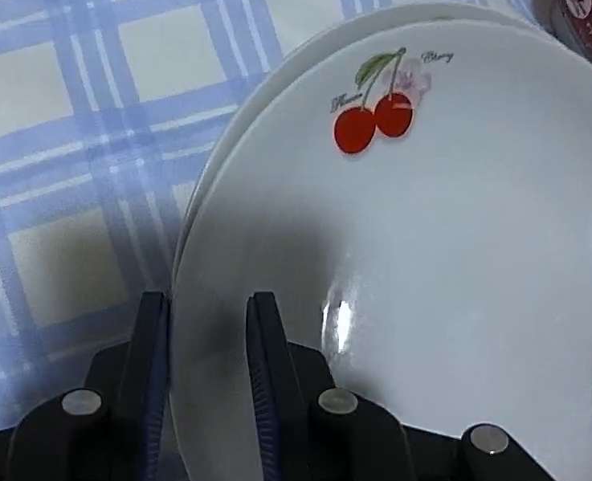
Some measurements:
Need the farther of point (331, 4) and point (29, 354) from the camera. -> point (331, 4)
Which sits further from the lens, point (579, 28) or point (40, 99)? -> point (579, 28)
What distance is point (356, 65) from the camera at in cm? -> 13 centimeters
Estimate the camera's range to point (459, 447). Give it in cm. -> 8 centimeters
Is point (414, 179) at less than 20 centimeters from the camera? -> yes
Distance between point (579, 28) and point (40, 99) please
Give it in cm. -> 22 centimeters
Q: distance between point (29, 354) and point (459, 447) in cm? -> 11 centimeters
